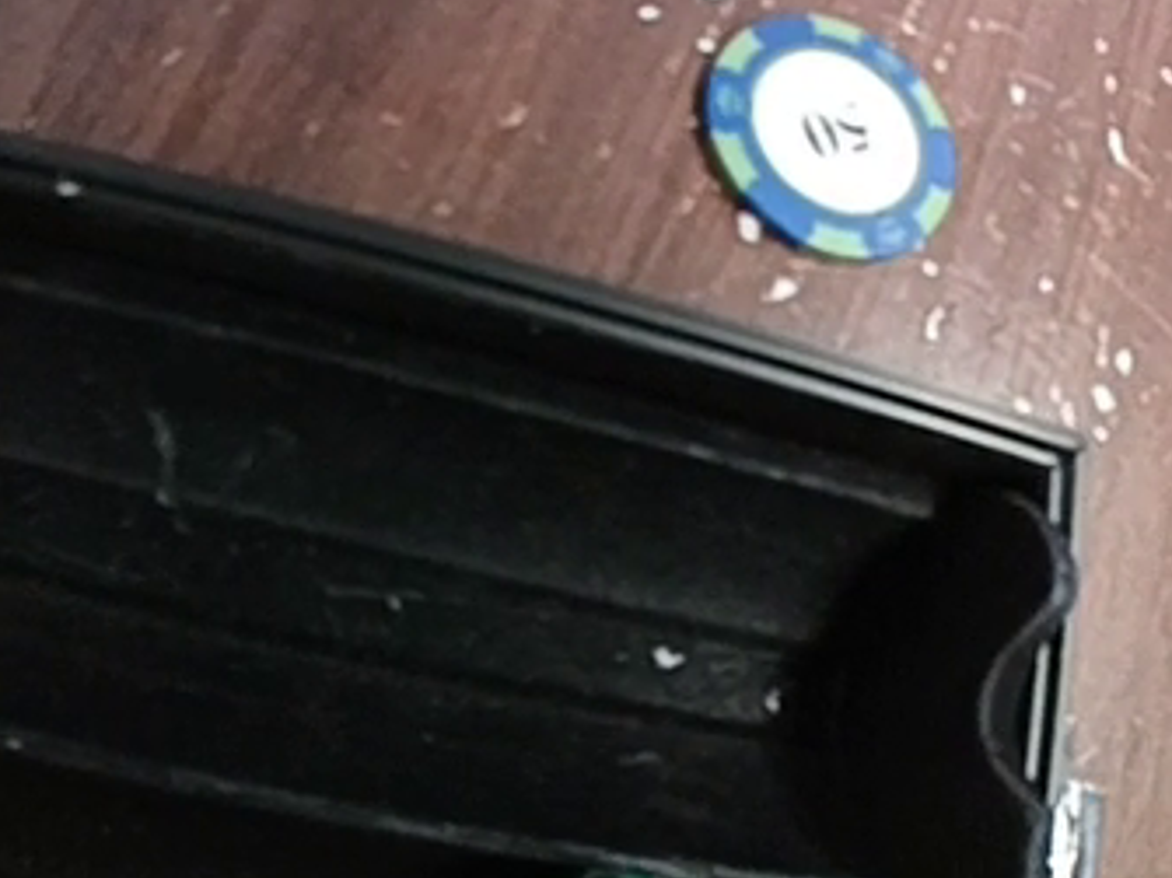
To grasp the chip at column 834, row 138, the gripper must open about 4.0cm.
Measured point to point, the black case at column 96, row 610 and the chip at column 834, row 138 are 11.6cm apart.
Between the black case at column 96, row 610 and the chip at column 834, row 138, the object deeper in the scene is the chip.
